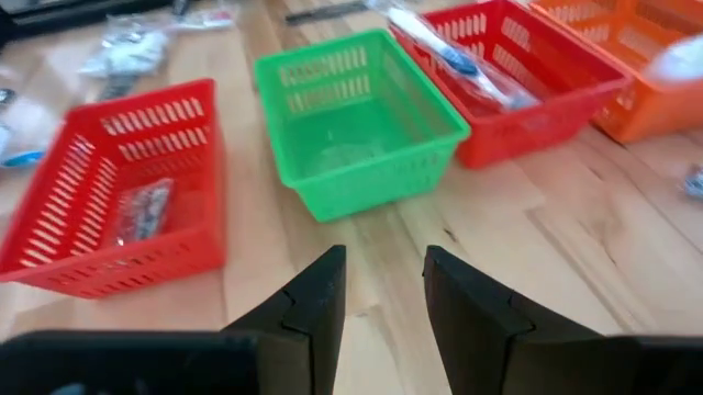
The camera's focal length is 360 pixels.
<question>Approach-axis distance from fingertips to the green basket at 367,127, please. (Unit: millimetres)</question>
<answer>208 mm</answer>
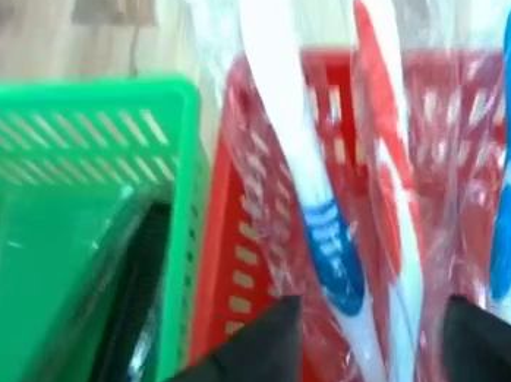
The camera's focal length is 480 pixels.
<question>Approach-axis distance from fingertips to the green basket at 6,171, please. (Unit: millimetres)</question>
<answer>75 mm</answer>
